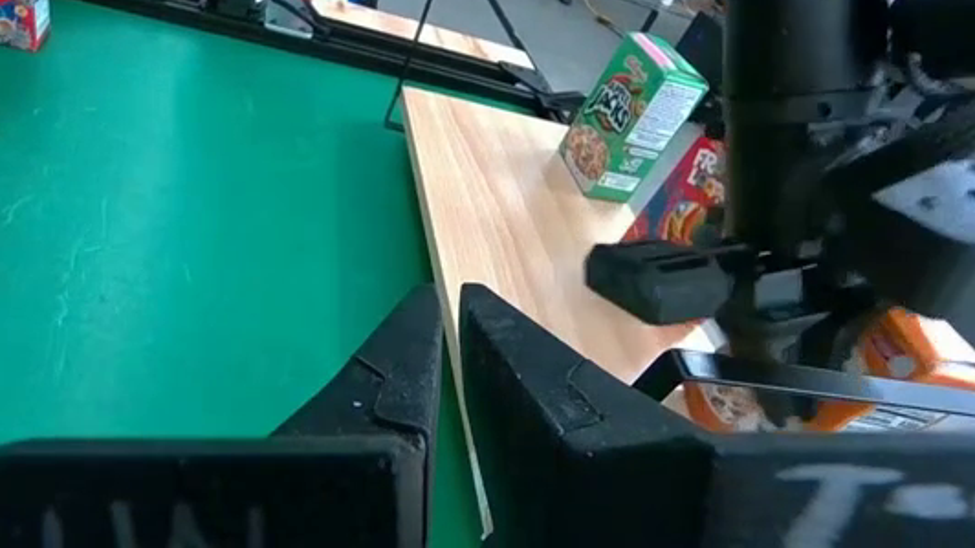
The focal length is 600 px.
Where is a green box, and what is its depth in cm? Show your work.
Pixel: (646, 98)
Edges: (579, 185), (674, 52)
Size in the image = √((674 − 579)² + (185 − 52)²) = 163 px
True size ≈ 12.6 cm
Depth = focal length × true size / size in the image = 600 × 12.6 / 163 = 46.4 cm
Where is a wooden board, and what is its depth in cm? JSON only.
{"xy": [339, 10], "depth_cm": 72.7}
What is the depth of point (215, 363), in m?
0.322
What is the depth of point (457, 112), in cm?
54.9
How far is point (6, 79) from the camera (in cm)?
44.7
